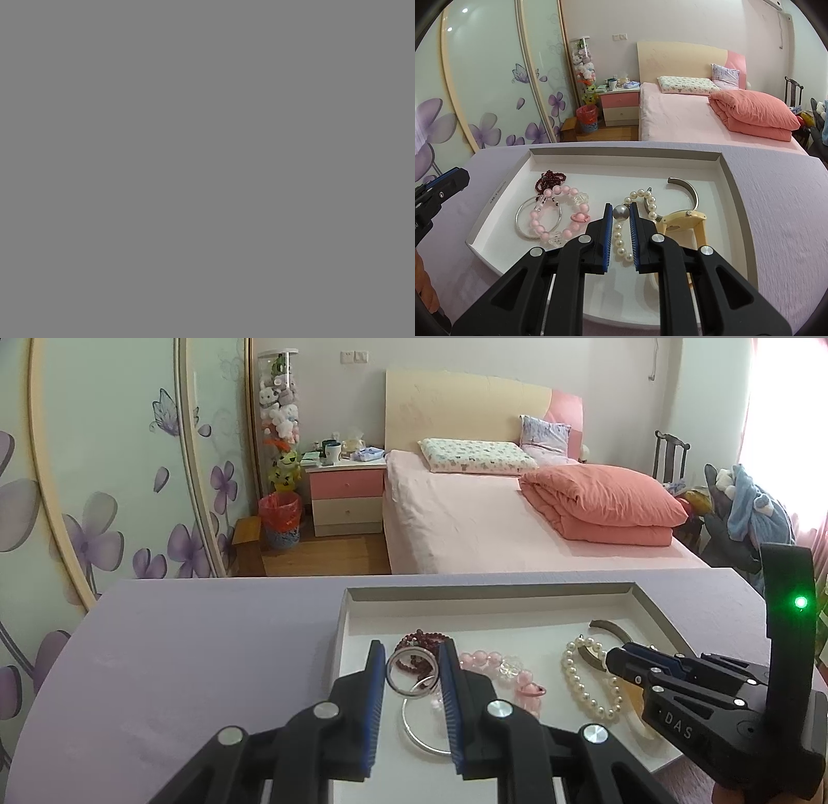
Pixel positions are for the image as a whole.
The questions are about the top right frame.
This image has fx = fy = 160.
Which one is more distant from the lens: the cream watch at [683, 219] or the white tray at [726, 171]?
the white tray
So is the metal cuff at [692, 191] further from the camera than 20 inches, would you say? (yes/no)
no
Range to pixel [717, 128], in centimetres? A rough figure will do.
around 90 centimetres
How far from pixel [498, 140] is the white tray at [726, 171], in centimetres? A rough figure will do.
around 121 centimetres
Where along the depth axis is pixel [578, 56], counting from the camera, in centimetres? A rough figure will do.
around 150 centimetres
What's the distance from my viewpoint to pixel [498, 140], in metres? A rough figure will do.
around 0.85 metres
